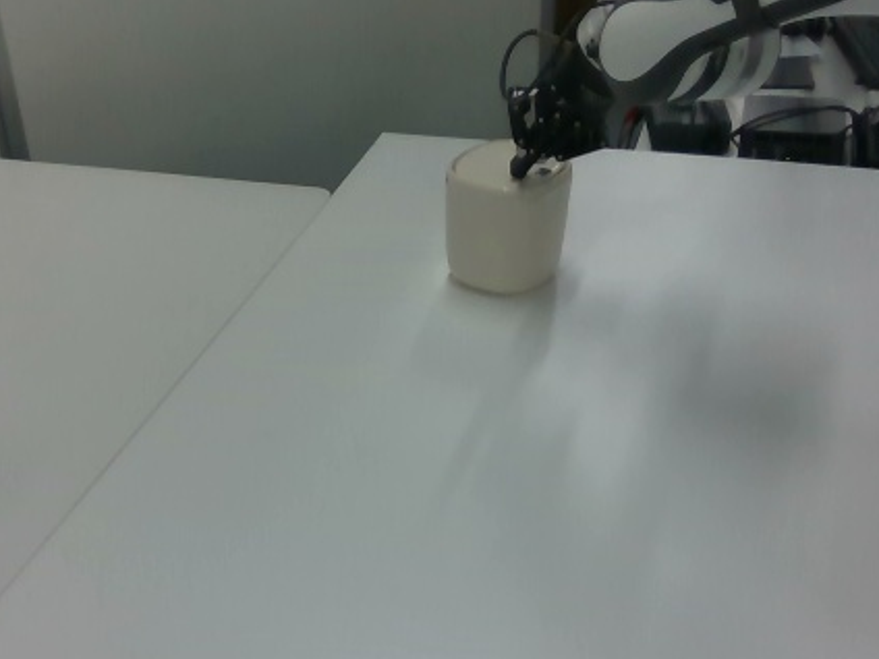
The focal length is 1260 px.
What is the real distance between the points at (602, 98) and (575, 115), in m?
0.055
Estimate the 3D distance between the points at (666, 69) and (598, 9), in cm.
18.2
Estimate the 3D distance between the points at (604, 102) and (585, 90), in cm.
2.5
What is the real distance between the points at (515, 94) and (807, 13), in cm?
37.9
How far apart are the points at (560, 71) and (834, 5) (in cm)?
34.7
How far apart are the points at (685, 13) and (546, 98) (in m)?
0.269
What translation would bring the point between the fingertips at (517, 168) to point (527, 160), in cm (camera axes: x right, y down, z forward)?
0.7, -0.3, -2.6
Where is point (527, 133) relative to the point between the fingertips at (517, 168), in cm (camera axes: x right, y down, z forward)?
0.3, -2.6, -5.0
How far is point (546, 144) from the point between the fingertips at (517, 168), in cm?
5.6
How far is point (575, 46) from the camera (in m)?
1.288
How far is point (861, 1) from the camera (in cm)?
98.4
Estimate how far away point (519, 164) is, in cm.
141.0
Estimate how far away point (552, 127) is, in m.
1.353
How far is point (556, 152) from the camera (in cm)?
139.2
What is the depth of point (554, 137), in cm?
136.9
